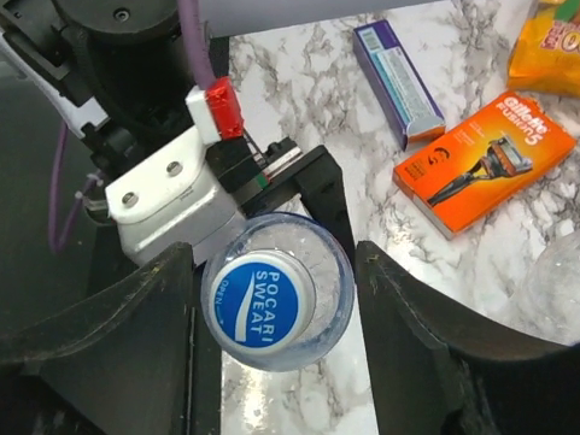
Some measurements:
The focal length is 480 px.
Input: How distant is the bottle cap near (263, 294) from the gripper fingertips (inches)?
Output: 0.8 inches
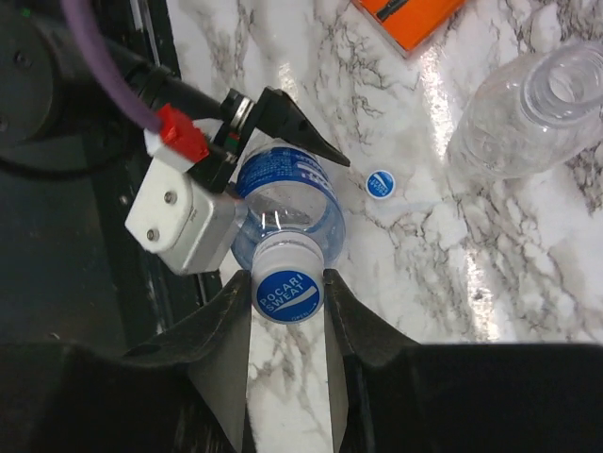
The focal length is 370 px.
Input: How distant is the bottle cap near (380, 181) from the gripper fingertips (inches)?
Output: 9.1 inches
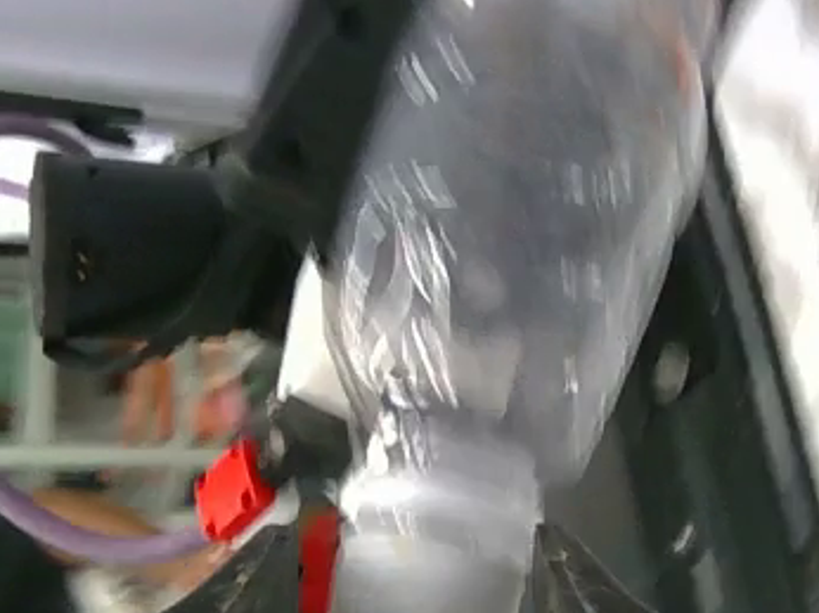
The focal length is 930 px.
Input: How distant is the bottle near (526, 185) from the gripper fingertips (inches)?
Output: 2.5 inches
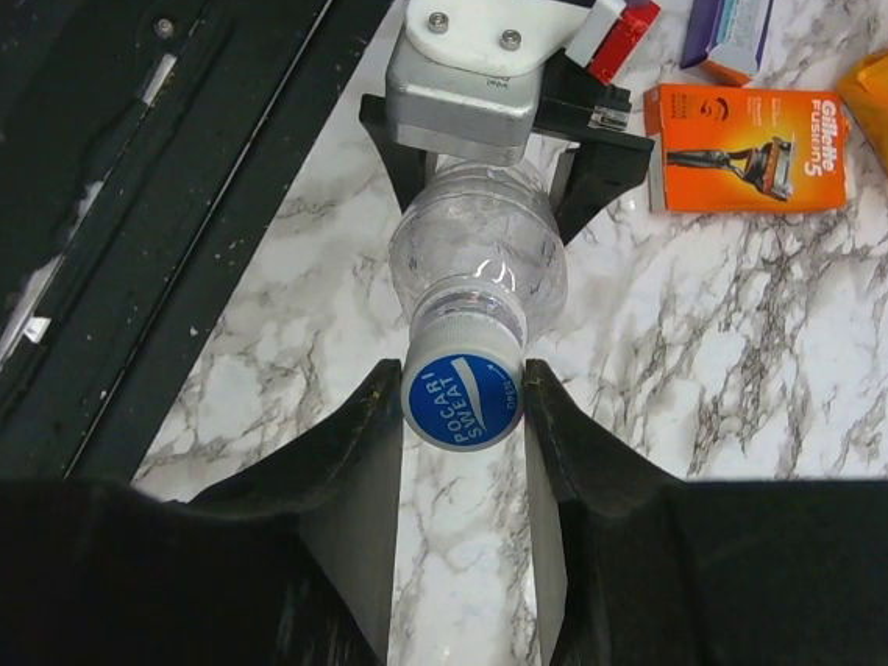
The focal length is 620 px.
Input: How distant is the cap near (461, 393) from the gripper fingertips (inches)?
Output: 0.7 inches
